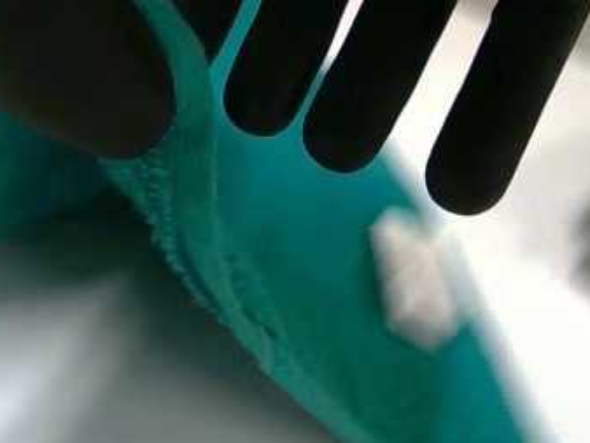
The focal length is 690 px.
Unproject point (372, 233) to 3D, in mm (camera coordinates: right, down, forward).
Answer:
(28, 4, 260)

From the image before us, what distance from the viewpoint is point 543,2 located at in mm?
116

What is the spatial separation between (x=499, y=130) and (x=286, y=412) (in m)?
0.100

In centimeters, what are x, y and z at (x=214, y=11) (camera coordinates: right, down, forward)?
(-1.5, -4.0, 13.0)

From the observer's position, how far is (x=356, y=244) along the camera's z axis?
0.252 m

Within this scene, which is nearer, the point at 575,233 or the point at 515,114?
the point at 515,114

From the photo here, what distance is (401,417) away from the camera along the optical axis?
0.199 meters

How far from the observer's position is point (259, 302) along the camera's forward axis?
0.209 meters

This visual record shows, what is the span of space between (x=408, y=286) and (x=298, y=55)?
0.131 metres

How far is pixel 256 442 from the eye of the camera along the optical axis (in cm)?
17.4

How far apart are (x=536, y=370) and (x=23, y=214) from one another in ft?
0.560

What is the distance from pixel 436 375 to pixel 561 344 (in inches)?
2.38

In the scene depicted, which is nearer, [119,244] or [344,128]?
[344,128]

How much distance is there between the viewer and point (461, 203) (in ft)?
0.407

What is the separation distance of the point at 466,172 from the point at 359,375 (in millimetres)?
101

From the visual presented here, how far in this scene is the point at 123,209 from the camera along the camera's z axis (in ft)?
0.720

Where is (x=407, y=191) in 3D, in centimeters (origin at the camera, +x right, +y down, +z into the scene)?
(4.7, -1.3, 29.5)

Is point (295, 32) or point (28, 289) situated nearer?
point (295, 32)

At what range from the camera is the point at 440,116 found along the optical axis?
388mm

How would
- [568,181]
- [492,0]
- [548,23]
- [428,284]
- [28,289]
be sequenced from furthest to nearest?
[492,0], [568,181], [428,284], [28,289], [548,23]

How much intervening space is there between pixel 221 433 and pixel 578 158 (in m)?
0.298

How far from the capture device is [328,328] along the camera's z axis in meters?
0.216

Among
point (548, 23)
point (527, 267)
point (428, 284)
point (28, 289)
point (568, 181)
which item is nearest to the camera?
point (548, 23)
